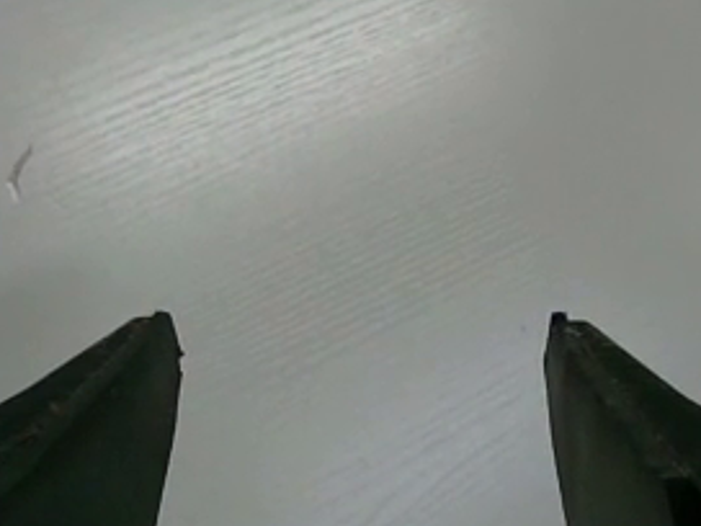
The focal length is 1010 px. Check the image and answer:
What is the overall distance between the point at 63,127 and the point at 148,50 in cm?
3.7

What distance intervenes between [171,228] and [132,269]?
18mm

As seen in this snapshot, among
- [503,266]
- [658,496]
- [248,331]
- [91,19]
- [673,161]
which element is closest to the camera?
[658,496]

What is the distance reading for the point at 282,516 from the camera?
1.193 feet

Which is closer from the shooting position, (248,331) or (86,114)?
(86,114)

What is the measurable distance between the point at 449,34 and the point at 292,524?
18.8 centimetres

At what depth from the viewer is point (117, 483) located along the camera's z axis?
12.3cm

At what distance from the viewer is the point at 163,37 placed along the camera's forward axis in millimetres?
332

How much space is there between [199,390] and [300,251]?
0.059 m

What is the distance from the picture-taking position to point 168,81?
335mm

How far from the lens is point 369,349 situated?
0.372m

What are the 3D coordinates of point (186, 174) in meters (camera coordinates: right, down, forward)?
(-0.054, -0.030, 0.340)

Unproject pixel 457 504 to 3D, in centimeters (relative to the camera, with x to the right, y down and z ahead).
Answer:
(4.2, 9.2, 39.2)

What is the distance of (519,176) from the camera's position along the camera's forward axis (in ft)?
1.285

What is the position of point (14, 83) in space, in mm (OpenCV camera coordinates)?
(-104, -56, 316)

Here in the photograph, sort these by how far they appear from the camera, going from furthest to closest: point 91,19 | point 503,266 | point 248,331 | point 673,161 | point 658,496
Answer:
point 673,161 > point 503,266 > point 248,331 > point 91,19 > point 658,496

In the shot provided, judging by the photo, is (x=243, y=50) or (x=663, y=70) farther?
(x=663, y=70)

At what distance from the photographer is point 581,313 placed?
40.8cm

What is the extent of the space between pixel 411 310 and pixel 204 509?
101 millimetres

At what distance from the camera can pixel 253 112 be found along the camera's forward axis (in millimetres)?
347

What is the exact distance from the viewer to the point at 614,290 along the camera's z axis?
1.358 feet

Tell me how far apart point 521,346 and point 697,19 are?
0.161 metres

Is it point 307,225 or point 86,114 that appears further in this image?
point 307,225
